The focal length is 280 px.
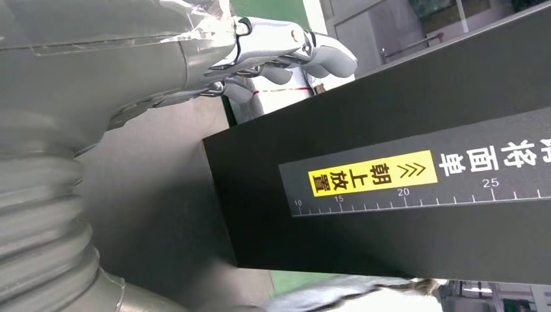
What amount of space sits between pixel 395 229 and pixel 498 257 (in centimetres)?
5.2

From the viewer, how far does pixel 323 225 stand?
0.205m

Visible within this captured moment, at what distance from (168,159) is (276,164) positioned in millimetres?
93

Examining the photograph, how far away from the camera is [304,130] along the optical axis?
0.201 m

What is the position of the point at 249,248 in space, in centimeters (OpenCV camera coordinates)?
(-2.4, 8.7, 25.7)

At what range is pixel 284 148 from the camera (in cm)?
21.4

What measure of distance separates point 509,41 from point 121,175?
243 mm

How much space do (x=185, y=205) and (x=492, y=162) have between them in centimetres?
21.6

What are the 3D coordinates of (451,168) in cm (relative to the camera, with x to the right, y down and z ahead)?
(9.5, 0.8, 15.0)

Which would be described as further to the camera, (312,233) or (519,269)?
(312,233)

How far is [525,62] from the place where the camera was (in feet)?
0.412

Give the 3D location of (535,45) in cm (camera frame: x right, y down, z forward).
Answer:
(11.5, -4.8, 12.3)

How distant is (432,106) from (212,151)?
18.5 centimetres

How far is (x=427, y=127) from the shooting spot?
0.504 feet

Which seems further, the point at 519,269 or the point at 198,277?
the point at 198,277

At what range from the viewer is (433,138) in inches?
6.02

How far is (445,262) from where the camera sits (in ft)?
0.526

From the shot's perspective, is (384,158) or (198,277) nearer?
(384,158)

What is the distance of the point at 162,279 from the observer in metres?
0.212

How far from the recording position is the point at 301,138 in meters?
0.203

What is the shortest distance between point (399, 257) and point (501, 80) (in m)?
0.113
